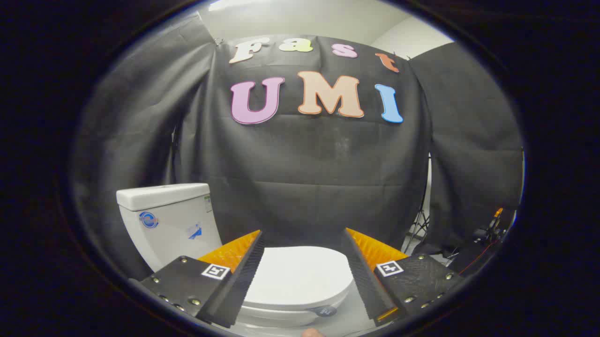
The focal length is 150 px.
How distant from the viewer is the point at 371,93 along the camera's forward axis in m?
0.716

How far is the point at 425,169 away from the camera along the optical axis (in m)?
0.734

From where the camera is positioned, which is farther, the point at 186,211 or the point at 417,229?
the point at 417,229

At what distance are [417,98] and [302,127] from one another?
853 millimetres

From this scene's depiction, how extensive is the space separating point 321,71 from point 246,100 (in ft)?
1.575

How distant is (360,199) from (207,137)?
0.906m

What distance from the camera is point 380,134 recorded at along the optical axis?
0.728 metres

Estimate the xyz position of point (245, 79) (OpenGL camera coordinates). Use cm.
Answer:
(-36.2, 67.3, -71.9)

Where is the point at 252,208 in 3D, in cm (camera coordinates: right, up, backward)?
(-26.4, -19.9, -73.7)

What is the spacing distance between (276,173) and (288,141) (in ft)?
0.634

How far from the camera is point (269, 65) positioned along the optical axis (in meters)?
0.709

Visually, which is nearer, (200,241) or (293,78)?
(200,241)

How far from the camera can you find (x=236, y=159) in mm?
736

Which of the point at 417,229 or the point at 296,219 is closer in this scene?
the point at 296,219

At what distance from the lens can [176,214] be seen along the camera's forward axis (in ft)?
0.924

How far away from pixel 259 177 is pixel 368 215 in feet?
1.965

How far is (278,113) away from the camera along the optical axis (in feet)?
2.407

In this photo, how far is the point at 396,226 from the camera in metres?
0.745

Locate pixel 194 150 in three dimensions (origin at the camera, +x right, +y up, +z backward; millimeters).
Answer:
(-587, 151, -661)

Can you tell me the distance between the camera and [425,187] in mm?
741

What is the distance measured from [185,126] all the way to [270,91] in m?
0.523

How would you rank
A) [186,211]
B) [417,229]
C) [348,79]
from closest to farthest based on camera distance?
[186,211] → [348,79] → [417,229]

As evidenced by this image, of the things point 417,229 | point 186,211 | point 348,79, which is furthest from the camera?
point 417,229
